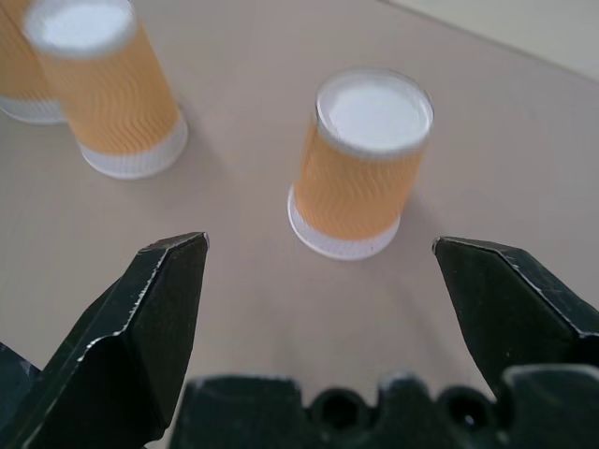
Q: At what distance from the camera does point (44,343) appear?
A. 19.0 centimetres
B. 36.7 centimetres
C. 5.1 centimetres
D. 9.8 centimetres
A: A
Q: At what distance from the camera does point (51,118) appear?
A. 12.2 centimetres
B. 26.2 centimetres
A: B
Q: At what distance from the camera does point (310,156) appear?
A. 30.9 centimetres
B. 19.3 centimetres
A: B
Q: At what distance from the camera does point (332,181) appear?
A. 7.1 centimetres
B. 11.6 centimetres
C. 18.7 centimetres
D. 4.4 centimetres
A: C
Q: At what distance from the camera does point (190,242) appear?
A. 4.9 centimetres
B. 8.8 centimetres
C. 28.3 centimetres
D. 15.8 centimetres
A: B
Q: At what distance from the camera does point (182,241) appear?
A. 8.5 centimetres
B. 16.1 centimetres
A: A
